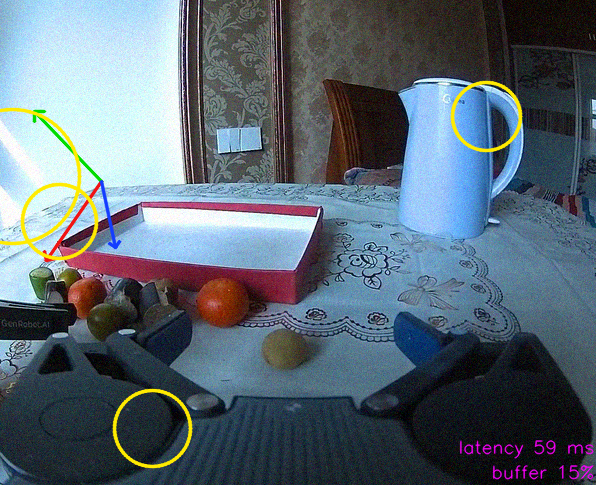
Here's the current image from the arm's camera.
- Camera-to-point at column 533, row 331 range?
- 20.4 centimeters
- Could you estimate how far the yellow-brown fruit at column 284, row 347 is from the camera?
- 19.3 centimeters
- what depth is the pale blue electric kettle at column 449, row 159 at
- 38.8 centimeters
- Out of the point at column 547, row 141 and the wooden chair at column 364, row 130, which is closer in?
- The wooden chair at column 364, row 130
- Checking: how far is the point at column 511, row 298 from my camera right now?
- 25.6 centimeters
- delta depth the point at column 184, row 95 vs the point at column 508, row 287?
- 64.4 centimeters
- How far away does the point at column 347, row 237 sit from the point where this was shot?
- 41.3 centimeters
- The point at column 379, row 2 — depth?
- 127.0 centimeters
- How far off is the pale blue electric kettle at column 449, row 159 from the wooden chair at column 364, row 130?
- 99.6 centimeters
